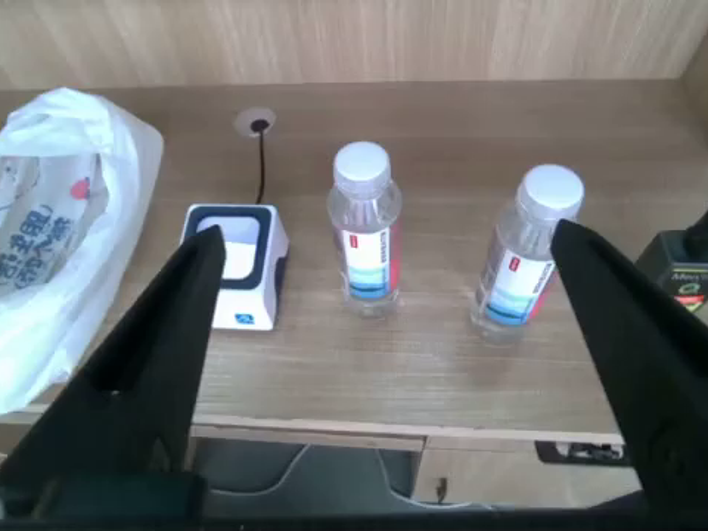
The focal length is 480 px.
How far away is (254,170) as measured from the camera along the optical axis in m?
0.620

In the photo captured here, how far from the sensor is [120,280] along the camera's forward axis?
0.521m

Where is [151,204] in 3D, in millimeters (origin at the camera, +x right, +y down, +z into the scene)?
(-253, -77, 596)

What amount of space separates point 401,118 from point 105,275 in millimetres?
421

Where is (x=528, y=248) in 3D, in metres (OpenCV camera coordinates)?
(0.123, -0.012, 0.339)

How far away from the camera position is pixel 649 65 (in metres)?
0.637

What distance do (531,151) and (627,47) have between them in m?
0.183

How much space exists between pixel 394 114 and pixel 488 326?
0.353 metres

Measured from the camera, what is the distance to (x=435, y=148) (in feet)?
2.052

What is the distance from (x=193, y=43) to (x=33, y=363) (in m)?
0.450

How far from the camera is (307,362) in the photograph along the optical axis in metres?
0.475

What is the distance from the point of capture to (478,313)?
1.463 ft

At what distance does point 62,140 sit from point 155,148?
105mm

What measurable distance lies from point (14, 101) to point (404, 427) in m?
0.728

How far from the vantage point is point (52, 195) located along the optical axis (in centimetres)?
58.3

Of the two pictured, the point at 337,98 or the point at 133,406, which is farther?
the point at 337,98

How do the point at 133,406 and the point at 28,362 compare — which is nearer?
the point at 133,406

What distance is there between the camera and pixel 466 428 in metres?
0.433

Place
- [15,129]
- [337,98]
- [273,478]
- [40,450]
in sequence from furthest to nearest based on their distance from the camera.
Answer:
[273,478], [337,98], [15,129], [40,450]

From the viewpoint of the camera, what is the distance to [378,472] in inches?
40.48

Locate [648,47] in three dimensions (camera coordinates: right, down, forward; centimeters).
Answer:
(37.7, -27.9, 61.4)

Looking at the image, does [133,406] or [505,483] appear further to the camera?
[505,483]

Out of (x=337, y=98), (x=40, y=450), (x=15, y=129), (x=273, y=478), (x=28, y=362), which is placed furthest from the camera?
(x=273, y=478)
